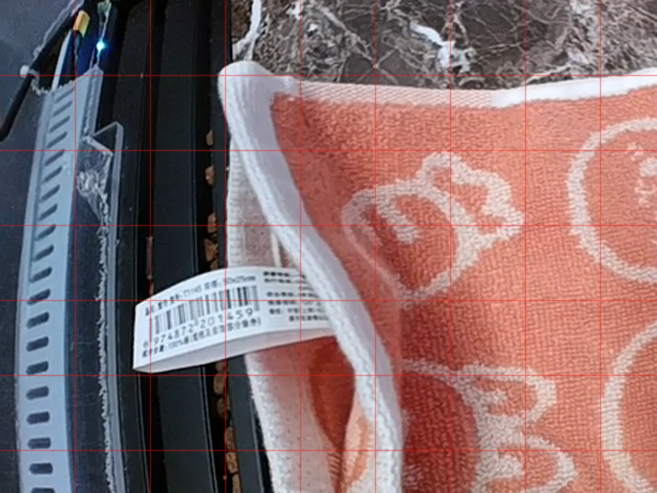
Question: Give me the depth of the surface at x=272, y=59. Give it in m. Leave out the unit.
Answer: 0.190

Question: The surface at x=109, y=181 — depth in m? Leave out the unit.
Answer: 0.198

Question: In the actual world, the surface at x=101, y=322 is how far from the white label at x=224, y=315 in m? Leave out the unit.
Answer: 0.109

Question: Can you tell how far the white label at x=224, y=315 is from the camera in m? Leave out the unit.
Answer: 0.091

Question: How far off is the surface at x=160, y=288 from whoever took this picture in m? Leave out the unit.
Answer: 0.172

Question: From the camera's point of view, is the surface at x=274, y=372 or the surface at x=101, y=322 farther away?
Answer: surface at x=101, y=322

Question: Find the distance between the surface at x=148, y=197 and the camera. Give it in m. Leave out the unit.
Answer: 0.190

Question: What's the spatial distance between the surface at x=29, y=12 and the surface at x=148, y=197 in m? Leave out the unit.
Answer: 0.284

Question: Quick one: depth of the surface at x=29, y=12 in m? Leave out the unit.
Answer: 0.324

